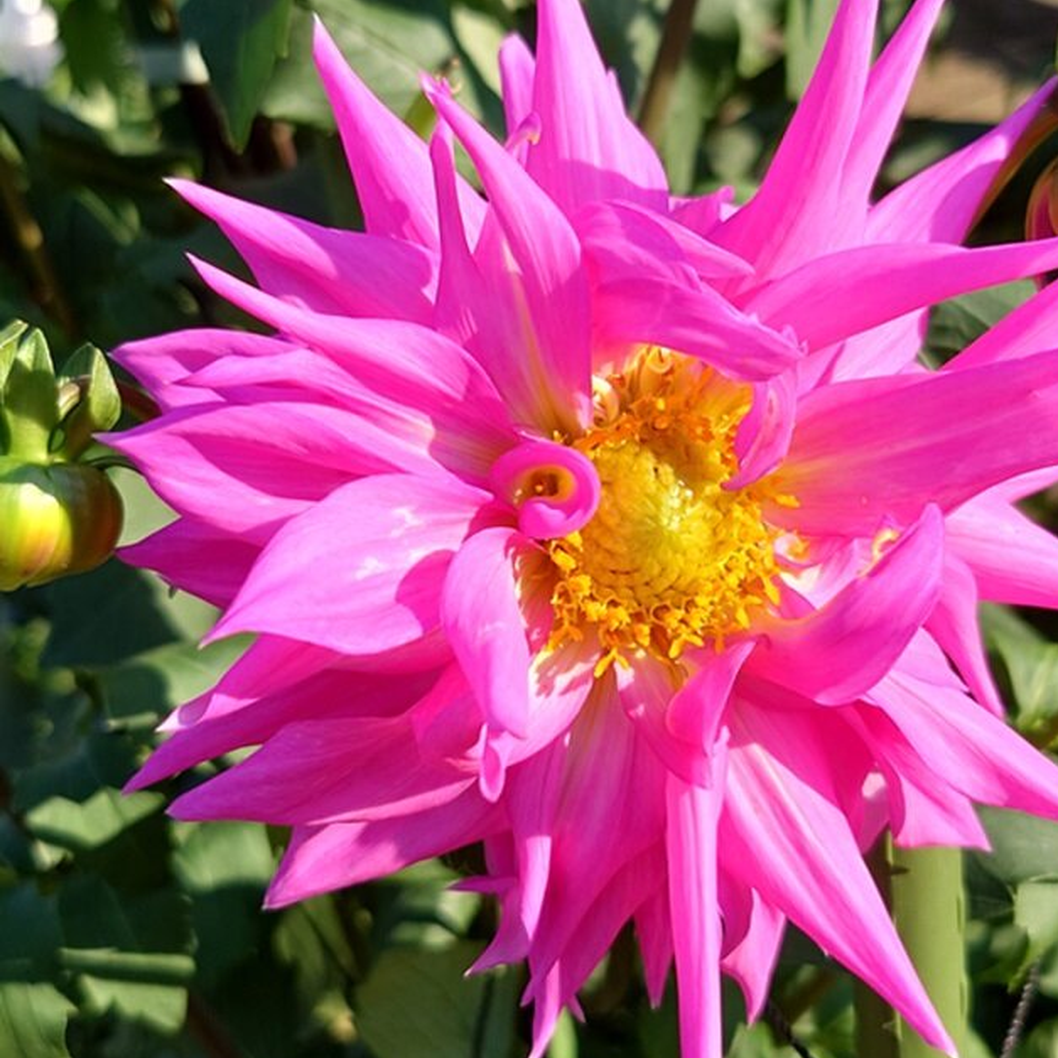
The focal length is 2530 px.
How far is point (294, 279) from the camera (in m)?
0.308
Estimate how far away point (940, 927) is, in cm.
32.5
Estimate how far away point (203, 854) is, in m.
0.429
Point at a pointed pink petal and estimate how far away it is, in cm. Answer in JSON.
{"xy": [967, 427], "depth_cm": 30.1}
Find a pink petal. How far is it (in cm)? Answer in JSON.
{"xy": [901, 282], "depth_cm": 29.6}
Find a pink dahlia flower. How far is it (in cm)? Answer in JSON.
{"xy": [645, 520], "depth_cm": 32.5}
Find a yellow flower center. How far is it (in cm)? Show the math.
Location: (663, 518)
Opposite edges: (653, 653), (677, 356)
Size in the image = sqrt((677 - 653)^2 + (653 - 356)^2) = 298 px
Physical size ≈ 3.8 cm
Depth = focal length * physical size / size in the image = 2530 * 3.8 / 298 = 32.3 cm
